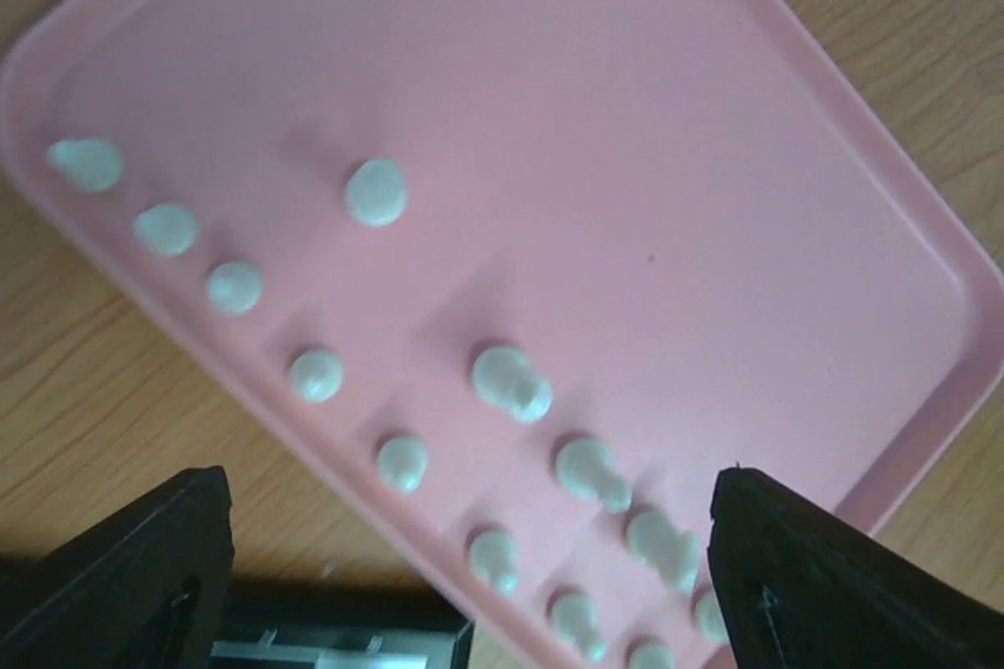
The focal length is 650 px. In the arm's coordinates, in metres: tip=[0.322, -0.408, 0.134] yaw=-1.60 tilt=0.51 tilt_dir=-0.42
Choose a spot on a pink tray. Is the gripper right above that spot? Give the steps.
Pink tray: at (660, 197)
Where the gripper would land: (398, 392)
Offset right in the picture: about 0.091 m
Offset up in the picture: about 0.066 m
Picture right, in the arm's axes = (cos(yaw), sin(yaw)) = (cos(-1.60), sin(-1.60)) = (-0.029, -1.000)
Picture up, in the arm's axes = (-sin(yaw), cos(yaw)) = (1.000, -0.029)
Move = offset right * picture right + offset up * picture up = 0.091 * (-0.029, -1.000) + 0.066 * (1.000, -0.029) = (0.063, -0.093) m
Target = tip + move = (0.322, -0.408) + (0.063, -0.093) = (0.385, -0.501) m
Distance to move = sqrt(0.063^2 + (-0.093)^2) = 0.112 m
Lined up (within 0.02 m)? 0.112 >= 0.02, so no
